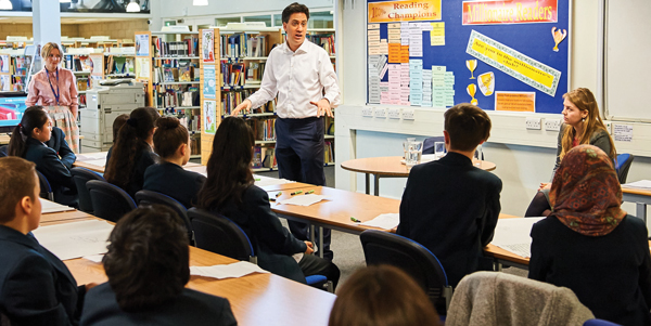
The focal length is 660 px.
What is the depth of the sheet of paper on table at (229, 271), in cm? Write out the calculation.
Edge pixels: (190, 274), (260, 267)
Real size ≈ 24.2 cm
Size in the image = √((260 - 190)² + (274 - 267)²) = 70 px
Distance from the camera = focal length · real size / size in the image = 660 · 24.2 / 70 = 228.2 cm
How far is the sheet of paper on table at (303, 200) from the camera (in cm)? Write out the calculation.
Edge pixels: (280, 202), (326, 198)
Real size ≈ 25.2 cm
Size in the image = √((326 - 280)² + (202 - 198)²) = 46 px
Distance from the camera = focal length · real size / size in the image = 660 · 25.2 / 46 = 361.6 cm
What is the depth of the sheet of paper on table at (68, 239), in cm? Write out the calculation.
Edge pixels: (34, 237), (113, 226)
Real size ≈ 33.2 cm
Size in the image = √((113 - 34)² + (237 - 226)²) = 80 px
Distance from the camera = focal length · real size / size in the image = 660 · 33.2 / 80 = 273.9 cm
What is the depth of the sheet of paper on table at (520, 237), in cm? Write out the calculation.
Edge pixels: (538, 216), (522, 257)
Real size ≈ 18.5 cm
Size in the image = √((538 - 522)² + (257 - 216)²) = 44 px
Distance from the camera = focal length · real size / size in the image = 660 · 18.5 / 44 = 277.5 cm
